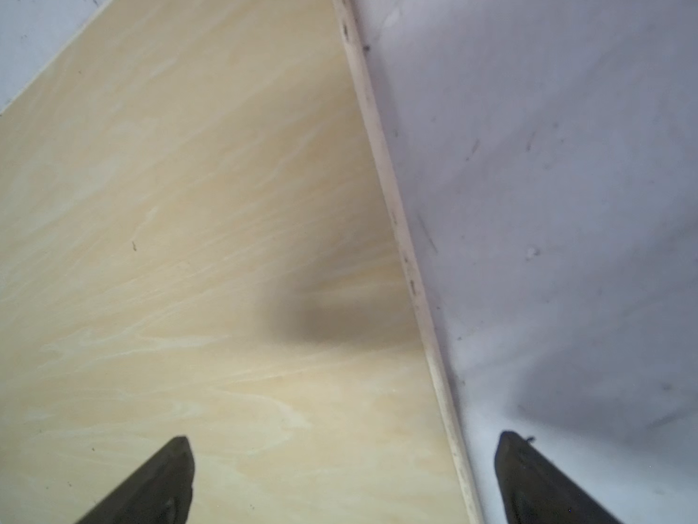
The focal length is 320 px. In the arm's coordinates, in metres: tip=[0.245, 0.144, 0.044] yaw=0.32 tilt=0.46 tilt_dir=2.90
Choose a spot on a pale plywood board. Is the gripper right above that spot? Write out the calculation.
Pale plywood board: pixel (149, 280)
Going straight down, the gripper lands at: (371, 395)
Gap right in the image ≈ -0.108 m
Gap up in the image ≈ 0.033 m
Image right, in the arm's axes = (cos(yaw), sin(yaw)) = (cos(0.32), sin(0.32)) = (0.949, 0.315)
Image up, in the arm's axes = (-sin(yaw), cos(yaw)) = (-0.315, 0.949)
Move = gap right × image right + gap up × image up = -0.108 × (0.949, 0.315) + 0.033 × (-0.315, 0.949) = (-0.113, -0.003) m
New position = tip + move = (0.245, 0.144) + (-0.113, -0.003) = (0.132, 0.141) m
Length of the move = √((-0.113)² + (-0.003)²) = 0.113 m
Lined up (within 0.02 m)? 0.113 ≥ 0.02, so no
